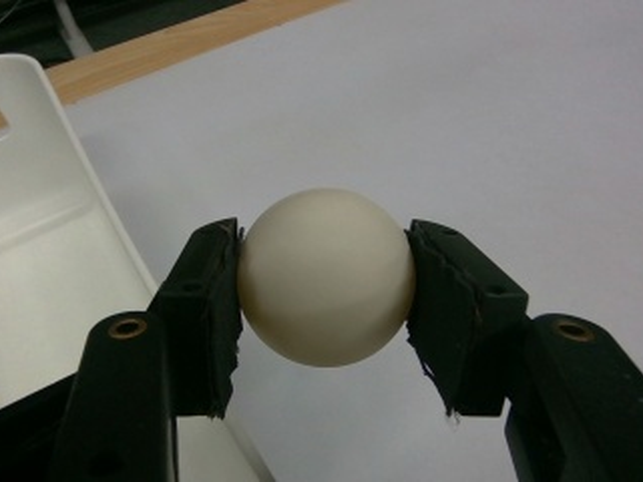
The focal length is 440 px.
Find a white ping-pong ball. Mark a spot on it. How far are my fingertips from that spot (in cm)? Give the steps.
Where the fingertips would meet: pixel (320, 270), depth ≈ 11.4 cm
White ping-pong ball: pixel (326, 260), depth ≈ 7.6 cm
Forward = object depth − fingertip depth = 7.6 − 11.4 = -3.8 cm
Right of the fingertips ≈ -0.2 cm
Down from the fingertips ≈ -0.4 cm
Total distance = √(forward² + right² + down²) = √((-3.8)² + (-0.2)² + (-0.4)²) = 3.8 cm
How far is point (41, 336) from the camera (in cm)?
22.9
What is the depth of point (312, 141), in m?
0.316
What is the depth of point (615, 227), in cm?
26.5
